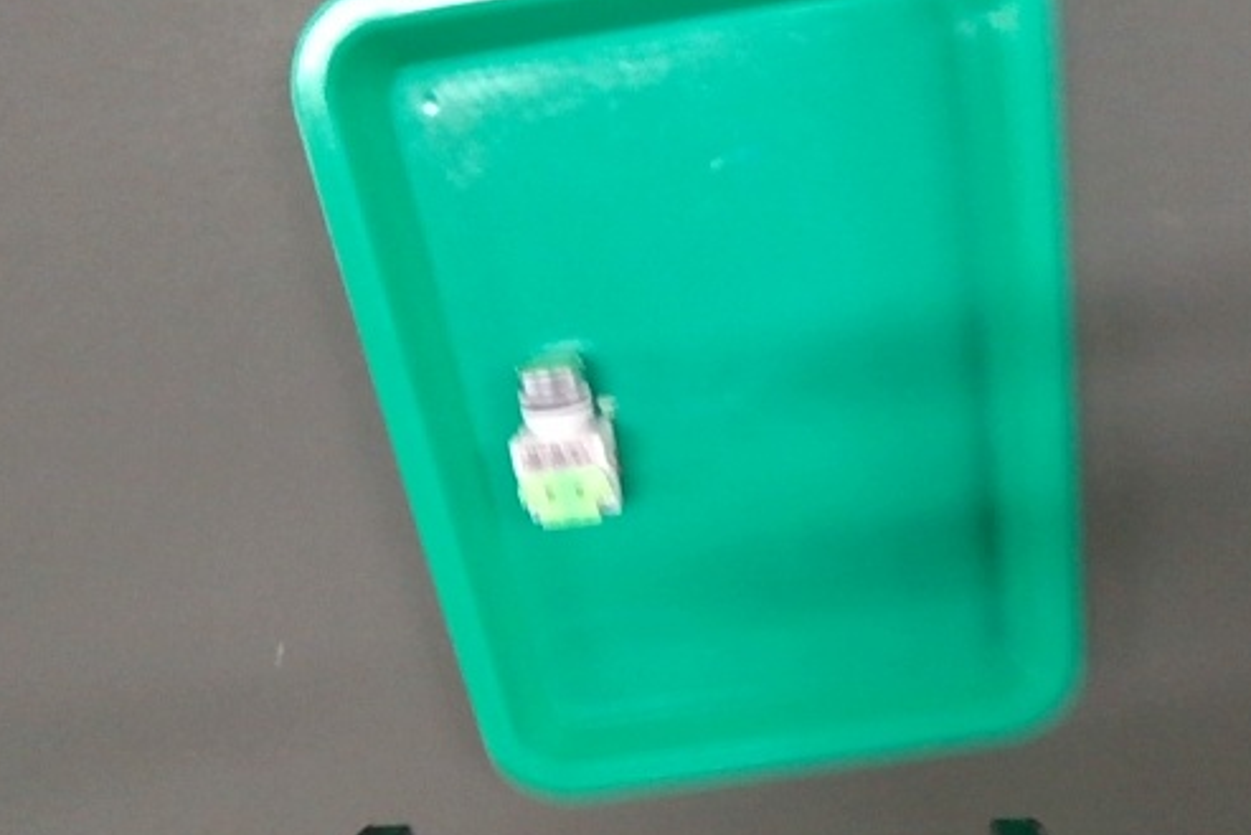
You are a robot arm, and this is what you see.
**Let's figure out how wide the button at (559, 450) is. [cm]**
3.9 centimeters.

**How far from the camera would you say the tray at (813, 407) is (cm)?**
41.2 centimeters.

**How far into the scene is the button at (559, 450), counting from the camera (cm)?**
38.4 centimeters.

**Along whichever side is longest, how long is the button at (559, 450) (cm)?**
6.7 centimeters.

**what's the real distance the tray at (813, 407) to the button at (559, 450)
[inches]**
4.2 inches.

